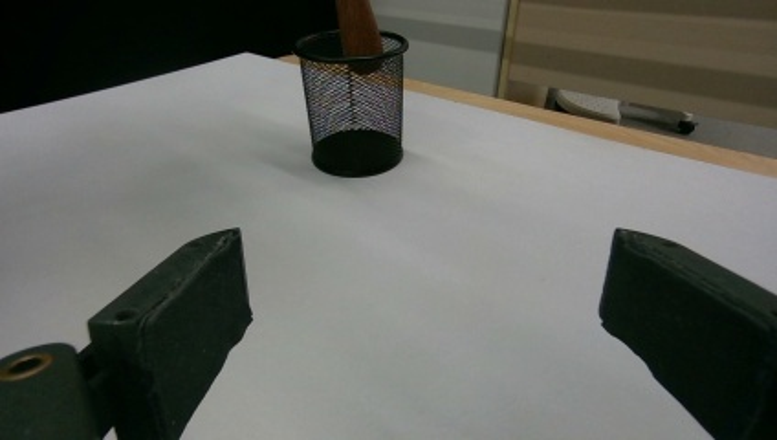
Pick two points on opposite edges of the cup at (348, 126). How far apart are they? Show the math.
True size ≈ 9.5 cm
Edge pixels: (347, 176), (351, 57)
Size in the image = sqrt((351 - 347)^2 + (176 - 57)^2) = 119 px
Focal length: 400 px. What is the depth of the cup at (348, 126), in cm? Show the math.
Depth = focal length * true size / size in the image = 400 * 9.5 / 119 = 31.9 cm
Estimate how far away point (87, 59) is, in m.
0.87
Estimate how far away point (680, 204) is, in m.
0.29
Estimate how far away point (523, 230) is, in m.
0.27
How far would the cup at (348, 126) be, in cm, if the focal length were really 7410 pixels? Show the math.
Depth = focal length * true size / size in the image = 7410 * 9.5 / 119 = 591.6 cm
